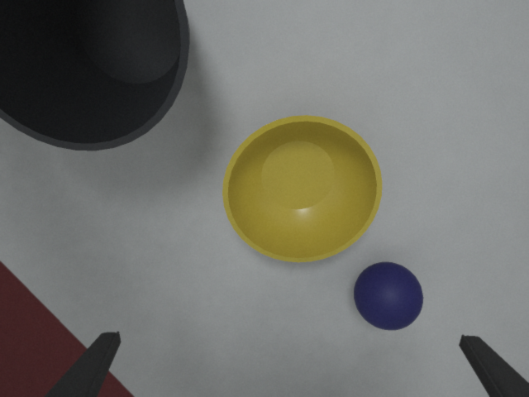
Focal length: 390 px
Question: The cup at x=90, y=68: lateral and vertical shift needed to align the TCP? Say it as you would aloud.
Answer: Left: four inches, up: three inches

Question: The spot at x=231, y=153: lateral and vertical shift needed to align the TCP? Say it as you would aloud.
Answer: Left: one inch, up: one inch

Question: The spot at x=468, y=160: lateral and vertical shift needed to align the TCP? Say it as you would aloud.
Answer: Right: five inches, up: one inch

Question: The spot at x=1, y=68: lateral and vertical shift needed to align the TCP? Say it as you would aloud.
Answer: Left: four inches, up: three inches

